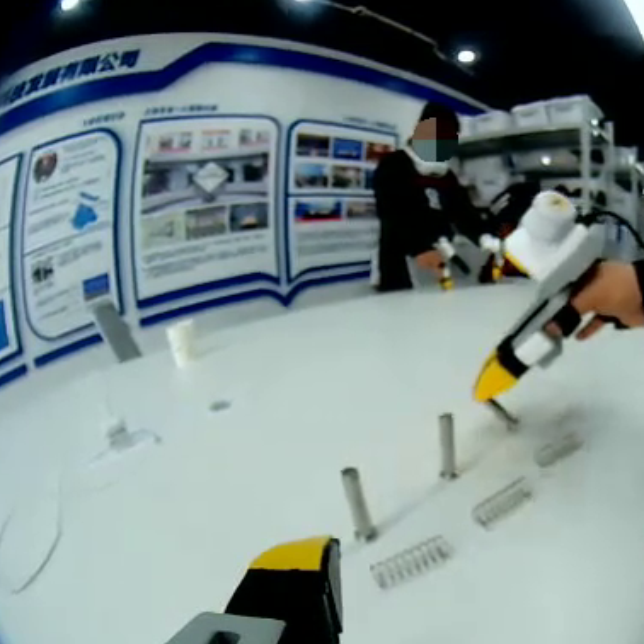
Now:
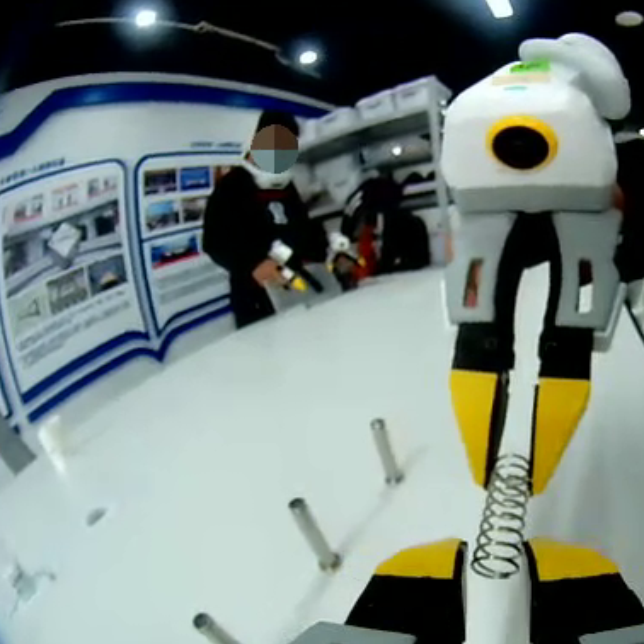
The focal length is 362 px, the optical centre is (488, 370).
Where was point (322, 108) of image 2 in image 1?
[476, 106]
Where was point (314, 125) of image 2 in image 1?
[469, 122]
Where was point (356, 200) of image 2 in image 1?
[503, 201]
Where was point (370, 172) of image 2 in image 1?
[518, 177]
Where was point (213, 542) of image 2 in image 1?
[347, 443]
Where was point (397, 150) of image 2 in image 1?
[546, 160]
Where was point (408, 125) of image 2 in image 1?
[559, 138]
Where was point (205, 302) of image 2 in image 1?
[342, 263]
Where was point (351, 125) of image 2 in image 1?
[506, 129]
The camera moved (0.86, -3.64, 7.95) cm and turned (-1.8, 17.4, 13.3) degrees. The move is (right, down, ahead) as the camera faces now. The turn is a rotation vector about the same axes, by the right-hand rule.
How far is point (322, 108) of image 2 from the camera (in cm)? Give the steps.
Same point in image 1: (476, 106)
Lens distortion: too large to triangulate
Depth by eye ≈ 251.6 cm
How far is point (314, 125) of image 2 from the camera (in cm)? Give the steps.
Same point in image 1: (469, 122)
Lens distortion: too large to triangulate
Depth by eye ≈ 203.0 cm
